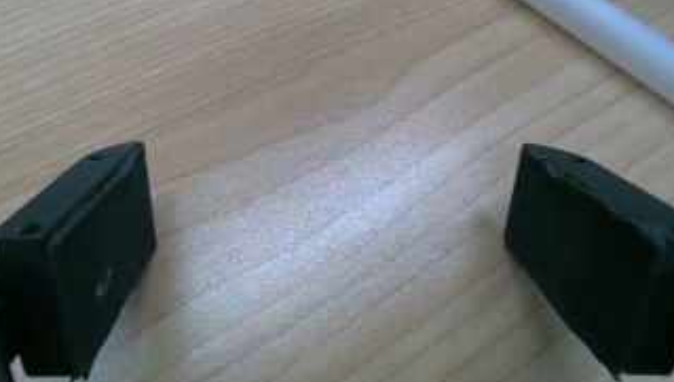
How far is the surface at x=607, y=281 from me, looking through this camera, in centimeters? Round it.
7 centimeters

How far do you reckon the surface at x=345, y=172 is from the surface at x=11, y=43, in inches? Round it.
4 inches

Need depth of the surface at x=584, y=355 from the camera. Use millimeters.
98 millimeters

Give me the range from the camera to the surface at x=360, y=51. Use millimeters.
125 millimeters

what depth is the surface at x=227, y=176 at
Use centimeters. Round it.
11 centimeters

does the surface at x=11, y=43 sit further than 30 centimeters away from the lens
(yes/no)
No

